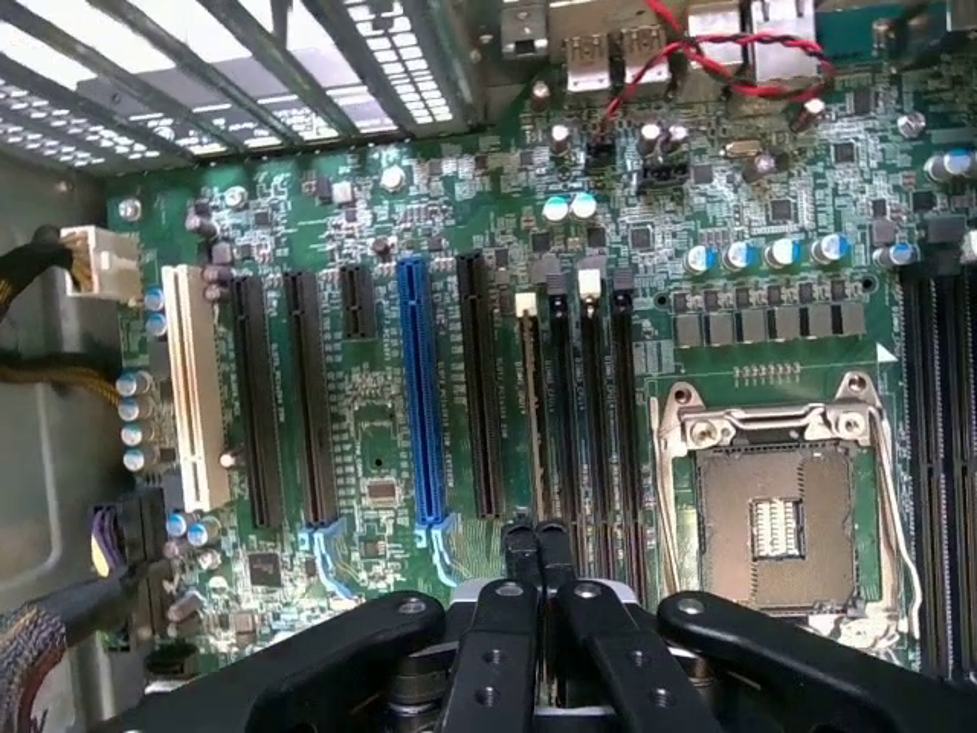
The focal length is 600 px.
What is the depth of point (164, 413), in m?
0.222
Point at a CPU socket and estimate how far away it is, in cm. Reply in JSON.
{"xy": [777, 527], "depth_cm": 19.9}
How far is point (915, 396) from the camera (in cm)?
19.2
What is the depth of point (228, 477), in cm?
21.8
